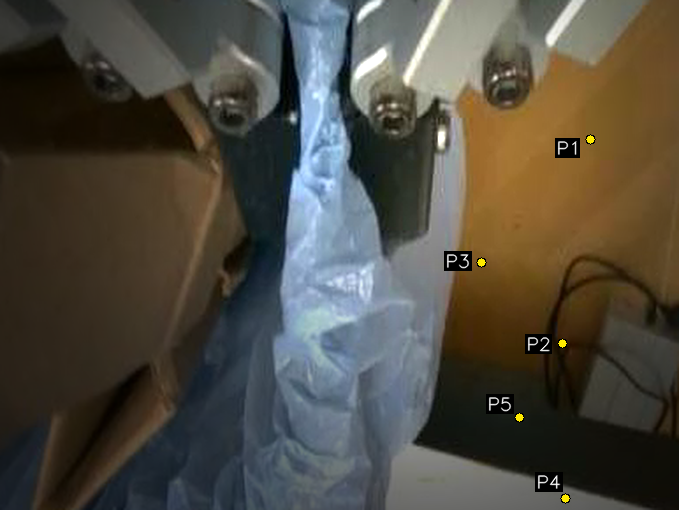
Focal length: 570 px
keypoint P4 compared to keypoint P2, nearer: keypoint P4
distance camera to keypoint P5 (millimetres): 241
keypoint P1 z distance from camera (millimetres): 898
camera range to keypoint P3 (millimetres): 1085
